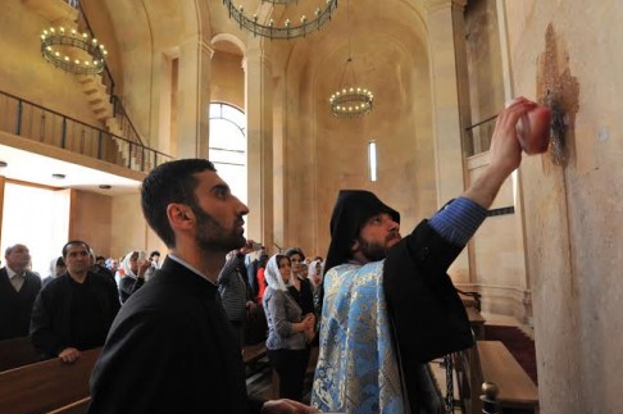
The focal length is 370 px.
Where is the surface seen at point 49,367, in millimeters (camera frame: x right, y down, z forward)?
(-1971, 1209, 2759)

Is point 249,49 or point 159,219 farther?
point 249,49

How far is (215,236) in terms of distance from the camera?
125 centimetres

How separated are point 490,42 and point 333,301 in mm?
13688

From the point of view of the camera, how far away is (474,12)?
13.1m

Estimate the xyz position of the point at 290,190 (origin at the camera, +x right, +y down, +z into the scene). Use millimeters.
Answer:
(-934, -706, 16596)

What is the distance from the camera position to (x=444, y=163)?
35.4ft

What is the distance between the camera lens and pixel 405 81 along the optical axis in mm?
18552

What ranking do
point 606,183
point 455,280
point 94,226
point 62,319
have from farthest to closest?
point 94,226 > point 455,280 > point 62,319 > point 606,183

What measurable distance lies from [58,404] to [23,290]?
193cm

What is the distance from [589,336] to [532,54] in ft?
3.06

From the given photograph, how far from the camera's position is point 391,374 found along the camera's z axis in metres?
1.19

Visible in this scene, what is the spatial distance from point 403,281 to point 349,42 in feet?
63.7

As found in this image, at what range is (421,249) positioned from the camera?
42.4 inches

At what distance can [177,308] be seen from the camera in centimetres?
96

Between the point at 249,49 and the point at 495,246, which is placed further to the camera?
the point at 249,49

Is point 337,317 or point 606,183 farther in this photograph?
point 337,317

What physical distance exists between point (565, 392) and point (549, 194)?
0.58m

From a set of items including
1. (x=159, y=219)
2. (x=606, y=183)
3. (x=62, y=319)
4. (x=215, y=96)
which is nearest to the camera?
(x=606, y=183)

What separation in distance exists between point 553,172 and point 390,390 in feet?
2.75

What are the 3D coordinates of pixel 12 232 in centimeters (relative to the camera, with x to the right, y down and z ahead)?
(-898, 79, 1122)

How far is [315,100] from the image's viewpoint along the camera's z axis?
1941 centimetres

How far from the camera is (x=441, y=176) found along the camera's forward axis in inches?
425
